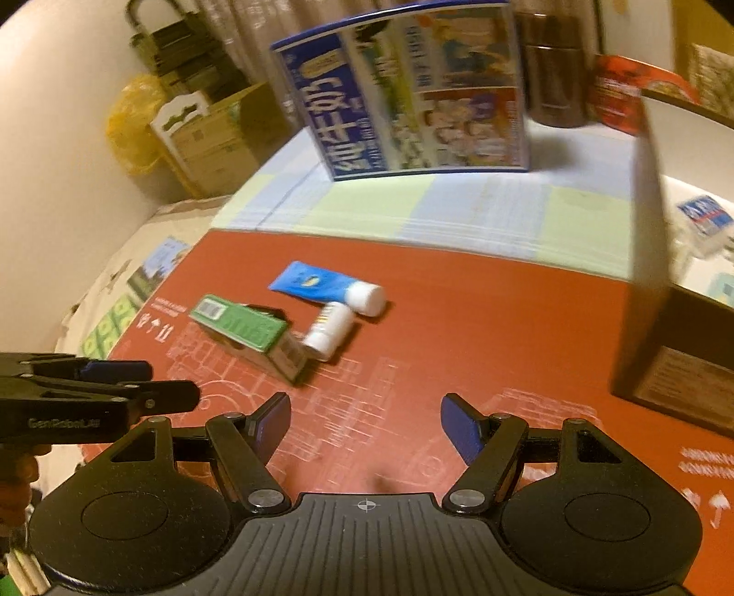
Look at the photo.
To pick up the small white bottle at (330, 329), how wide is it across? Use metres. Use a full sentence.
A grasp on the small white bottle at (330, 329) requires a jaw opening of about 0.029 m.
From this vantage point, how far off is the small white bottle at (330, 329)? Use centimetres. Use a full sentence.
Relative to the camera, the small white bottle at (330, 329) sits at a depth of 28.1 cm.
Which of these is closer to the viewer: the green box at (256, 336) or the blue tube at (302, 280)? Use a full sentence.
Looking at the green box at (256, 336) and the blue tube at (302, 280), the camera sits closer to the green box.
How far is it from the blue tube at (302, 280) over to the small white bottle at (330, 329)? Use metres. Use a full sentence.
The direct distance between the blue tube at (302, 280) and the small white bottle at (330, 329) works out to 0.100 m.
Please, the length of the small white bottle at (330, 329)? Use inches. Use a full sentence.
The estimated length of the small white bottle at (330, 329) is 2.1 in.
